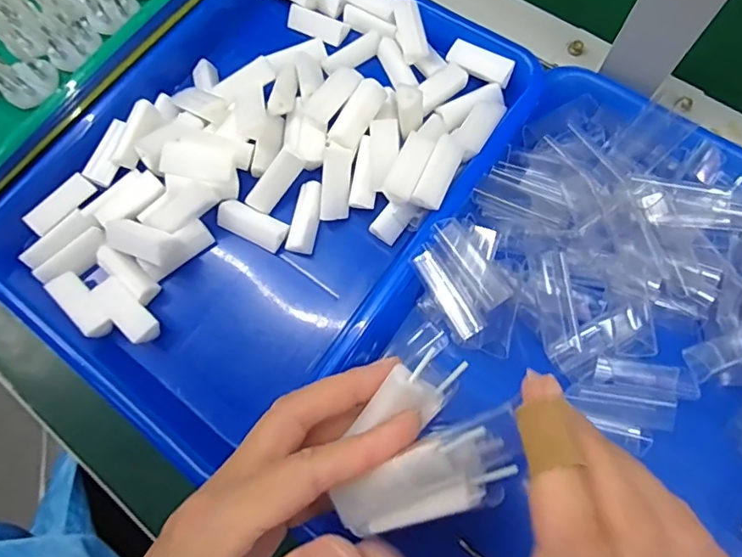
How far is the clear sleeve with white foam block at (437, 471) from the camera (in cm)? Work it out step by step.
Edges: (335, 513), (520, 441)
Real size ~ 7.9 cm
Size in pixels = sqrt((520 - 335)**2 + (513 - 441)**2) = 199 px
Focal length ~ 520 px
Distance from the camera = focal length * real size / size in pixels = 520 * 7.9 / 199 = 20.6 cm
